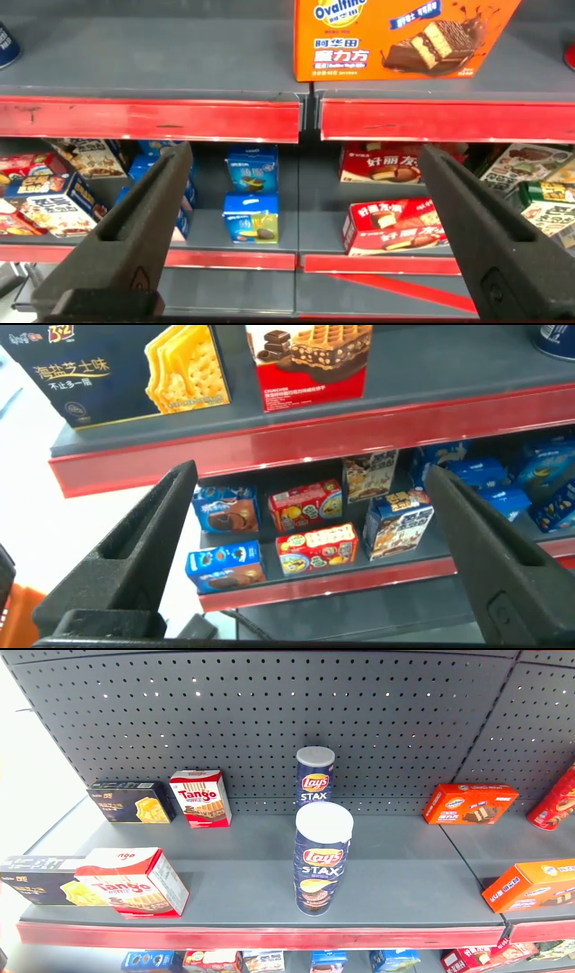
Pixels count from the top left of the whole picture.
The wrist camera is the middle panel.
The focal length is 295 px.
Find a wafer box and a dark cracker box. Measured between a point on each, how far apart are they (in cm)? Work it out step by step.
Wafer box: at (309, 361), depth ~ 23.7 cm
Dark cracker box: at (135, 370), depth ~ 24.2 cm
Difference in the image plane ~ 14.4 cm
Depth difference = 24.2 - 23.7 = 0.5 cm
Straight-line distance = sqrt(difference in the image plane**2 + depth difference**2) = sqrt(14.4**2 + 0.5**2) = 14.4 cm
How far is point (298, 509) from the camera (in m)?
0.584
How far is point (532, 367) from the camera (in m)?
0.288
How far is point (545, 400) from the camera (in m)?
0.276
